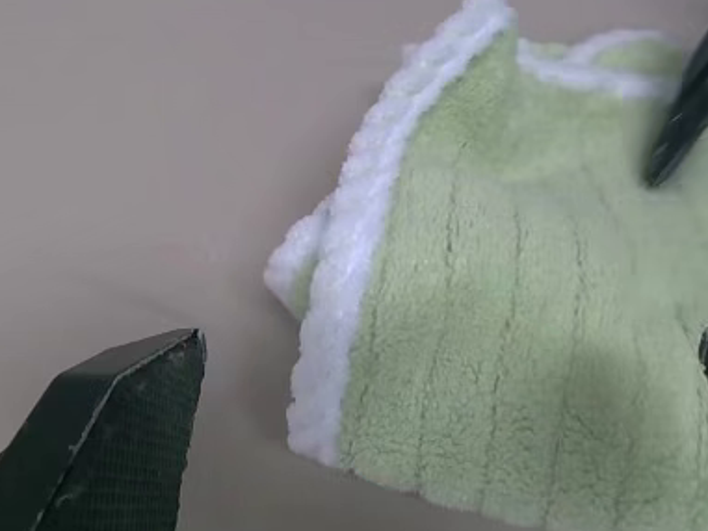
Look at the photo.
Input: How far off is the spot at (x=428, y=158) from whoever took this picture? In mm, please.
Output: About 179 mm.
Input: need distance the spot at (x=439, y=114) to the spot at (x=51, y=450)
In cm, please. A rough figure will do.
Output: Looks like 14 cm.
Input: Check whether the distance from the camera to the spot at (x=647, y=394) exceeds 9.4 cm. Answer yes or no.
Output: Yes.
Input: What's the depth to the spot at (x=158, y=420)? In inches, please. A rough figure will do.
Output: The camera is 3 in from the spot at (x=158, y=420).
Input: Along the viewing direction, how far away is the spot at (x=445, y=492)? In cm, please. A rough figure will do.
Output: It's about 15 cm away.
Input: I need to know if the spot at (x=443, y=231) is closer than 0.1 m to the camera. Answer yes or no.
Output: No.
